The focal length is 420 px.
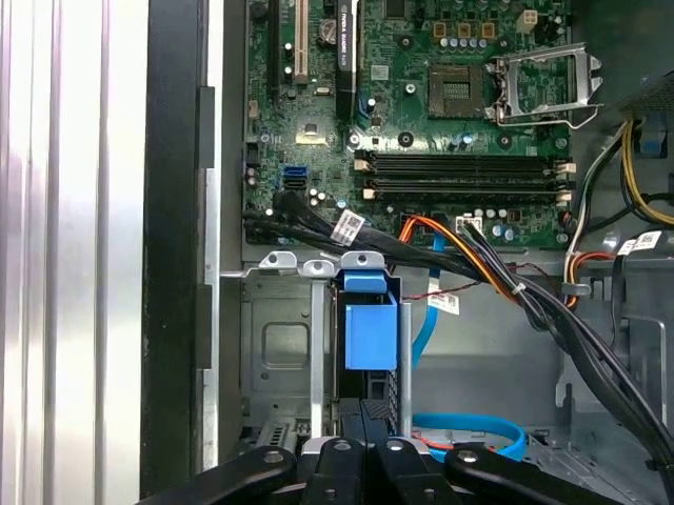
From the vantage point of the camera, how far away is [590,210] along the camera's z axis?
12.20 inches

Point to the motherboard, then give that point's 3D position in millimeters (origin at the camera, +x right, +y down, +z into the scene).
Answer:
[421, 117], at (66, -106, 314)

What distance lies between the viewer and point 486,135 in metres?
0.31

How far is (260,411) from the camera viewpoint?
1.048ft

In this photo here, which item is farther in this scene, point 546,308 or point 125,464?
point 125,464

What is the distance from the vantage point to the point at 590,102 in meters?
0.29

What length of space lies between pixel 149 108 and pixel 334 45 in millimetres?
202

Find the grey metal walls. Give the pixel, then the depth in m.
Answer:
(279,352), 0.322 m

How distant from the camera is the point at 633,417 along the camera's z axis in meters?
0.20

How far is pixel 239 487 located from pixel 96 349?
28.7 centimetres

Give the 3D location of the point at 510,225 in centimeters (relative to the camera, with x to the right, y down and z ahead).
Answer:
(13.1, -2.4, 31.1)

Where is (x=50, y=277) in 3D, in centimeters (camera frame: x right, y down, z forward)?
(-22.5, 1.6, 32.7)

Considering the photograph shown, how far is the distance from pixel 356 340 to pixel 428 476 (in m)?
0.07

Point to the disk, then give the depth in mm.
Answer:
(368, 331), 166 mm

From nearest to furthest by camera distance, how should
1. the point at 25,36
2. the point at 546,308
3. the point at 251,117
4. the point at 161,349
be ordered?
the point at 161,349 → the point at 546,308 → the point at 251,117 → the point at 25,36

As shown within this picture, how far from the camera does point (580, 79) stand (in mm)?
292

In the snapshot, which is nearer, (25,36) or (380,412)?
(380,412)

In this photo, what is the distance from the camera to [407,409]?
0.18 m

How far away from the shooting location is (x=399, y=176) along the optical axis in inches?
11.95

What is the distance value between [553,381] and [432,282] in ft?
0.49
